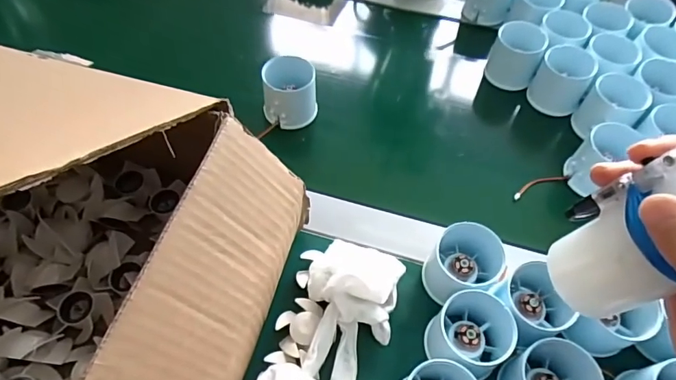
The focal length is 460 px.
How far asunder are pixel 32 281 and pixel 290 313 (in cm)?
18.5

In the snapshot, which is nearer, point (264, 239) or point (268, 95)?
point (264, 239)

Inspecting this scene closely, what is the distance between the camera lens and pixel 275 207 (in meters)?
0.33

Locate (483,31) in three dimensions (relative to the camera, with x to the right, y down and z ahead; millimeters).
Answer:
(190, -207, 603)

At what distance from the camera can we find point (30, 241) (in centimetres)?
34.5

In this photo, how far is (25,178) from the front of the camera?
0.17m

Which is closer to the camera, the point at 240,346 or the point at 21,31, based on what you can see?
the point at 240,346

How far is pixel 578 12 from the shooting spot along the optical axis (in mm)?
525

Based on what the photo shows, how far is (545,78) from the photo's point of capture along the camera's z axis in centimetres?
49.7

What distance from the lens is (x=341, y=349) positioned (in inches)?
13.37

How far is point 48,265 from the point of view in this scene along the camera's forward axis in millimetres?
335

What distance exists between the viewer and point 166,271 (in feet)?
0.84

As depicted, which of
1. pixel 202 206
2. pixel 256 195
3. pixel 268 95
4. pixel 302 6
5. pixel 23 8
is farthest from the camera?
pixel 23 8

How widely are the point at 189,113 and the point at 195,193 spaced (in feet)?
0.16

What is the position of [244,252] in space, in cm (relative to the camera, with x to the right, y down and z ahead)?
(-6.1, 4.1, 30.1)

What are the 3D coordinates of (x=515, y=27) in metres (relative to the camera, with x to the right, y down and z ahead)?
(0.193, -0.177, 0.502)

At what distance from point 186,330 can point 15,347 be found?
13.6 centimetres

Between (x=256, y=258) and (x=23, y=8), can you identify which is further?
(x=23, y=8)

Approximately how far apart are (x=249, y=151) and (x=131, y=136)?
0.311 feet

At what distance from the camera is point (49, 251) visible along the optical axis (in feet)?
1.12

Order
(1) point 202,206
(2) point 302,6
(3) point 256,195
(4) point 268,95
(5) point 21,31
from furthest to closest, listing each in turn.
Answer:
(5) point 21,31 > (2) point 302,6 > (4) point 268,95 > (3) point 256,195 > (1) point 202,206

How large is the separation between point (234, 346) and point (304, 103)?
256 millimetres

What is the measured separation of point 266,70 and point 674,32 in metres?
0.45
